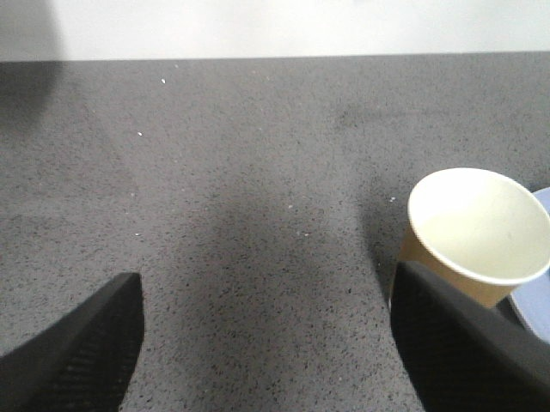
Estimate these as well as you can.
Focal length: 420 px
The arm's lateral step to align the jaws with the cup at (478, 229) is 6.3 in to the right.
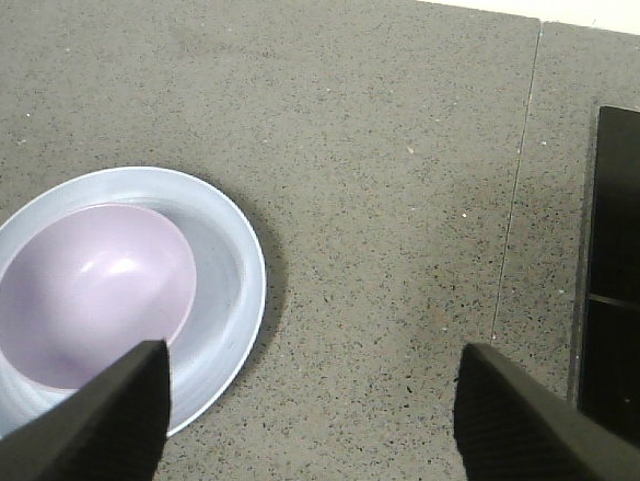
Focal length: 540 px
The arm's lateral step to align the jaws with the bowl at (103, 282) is 6.3 in to the left.
